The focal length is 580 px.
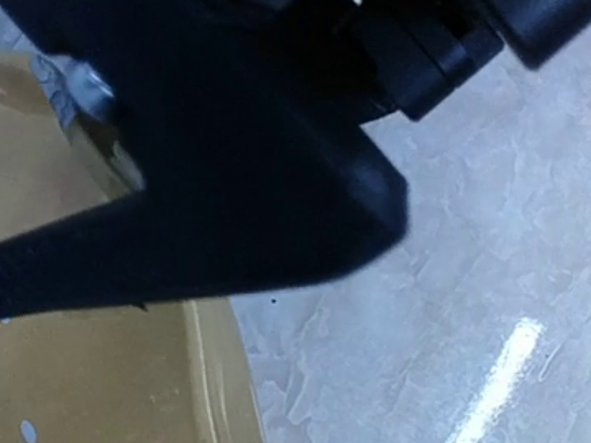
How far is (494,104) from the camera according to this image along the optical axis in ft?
0.96

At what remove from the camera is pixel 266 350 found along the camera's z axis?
26.1cm

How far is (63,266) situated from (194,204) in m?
0.02

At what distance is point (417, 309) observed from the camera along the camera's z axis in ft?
0.88

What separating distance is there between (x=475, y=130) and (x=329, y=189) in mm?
265

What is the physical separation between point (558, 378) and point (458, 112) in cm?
14.5

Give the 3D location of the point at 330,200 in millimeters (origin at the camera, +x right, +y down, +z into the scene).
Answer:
(3, -2, 43)

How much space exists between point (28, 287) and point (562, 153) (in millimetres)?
290

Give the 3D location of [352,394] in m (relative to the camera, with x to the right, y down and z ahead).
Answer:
(0.027, 0.080, 0.260)

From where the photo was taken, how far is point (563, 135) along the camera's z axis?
29.1cm

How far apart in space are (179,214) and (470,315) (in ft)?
0.80

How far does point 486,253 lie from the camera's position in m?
0.28

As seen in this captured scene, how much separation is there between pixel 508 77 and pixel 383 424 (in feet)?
0.62

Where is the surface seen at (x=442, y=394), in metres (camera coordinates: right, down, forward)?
(0.070, 0.082, 0.262)

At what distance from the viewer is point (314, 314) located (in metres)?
0.27

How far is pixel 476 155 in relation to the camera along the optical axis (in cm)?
28.6

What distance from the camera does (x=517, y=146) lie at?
288 millimetres

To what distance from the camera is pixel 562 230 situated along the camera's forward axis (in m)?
0.28
